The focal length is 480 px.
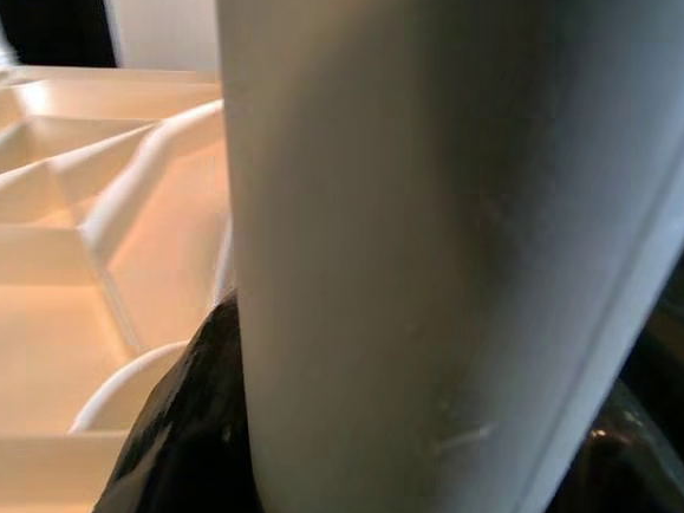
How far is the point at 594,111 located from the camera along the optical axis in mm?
45

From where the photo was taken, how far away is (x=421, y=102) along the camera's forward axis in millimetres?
45

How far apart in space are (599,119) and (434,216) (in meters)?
0.02

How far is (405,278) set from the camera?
0.173ft

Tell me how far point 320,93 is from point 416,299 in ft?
0.08

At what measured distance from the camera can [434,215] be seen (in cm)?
4.9

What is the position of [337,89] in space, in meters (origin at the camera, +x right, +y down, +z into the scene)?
(-0.001, -0.017, 0.047)

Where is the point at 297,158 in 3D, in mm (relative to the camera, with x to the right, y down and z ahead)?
(-5, -11, 52)

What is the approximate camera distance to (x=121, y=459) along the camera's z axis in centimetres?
6.0

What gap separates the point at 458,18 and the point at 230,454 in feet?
0.18

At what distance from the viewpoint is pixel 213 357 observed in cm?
6.5

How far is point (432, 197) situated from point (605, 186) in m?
0.02

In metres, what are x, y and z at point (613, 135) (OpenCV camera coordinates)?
(0.026, -0.012, 0.046)

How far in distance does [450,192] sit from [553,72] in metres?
0.01

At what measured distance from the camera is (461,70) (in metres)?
0.04

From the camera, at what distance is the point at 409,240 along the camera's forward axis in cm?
5.1

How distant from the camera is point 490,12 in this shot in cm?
4.2
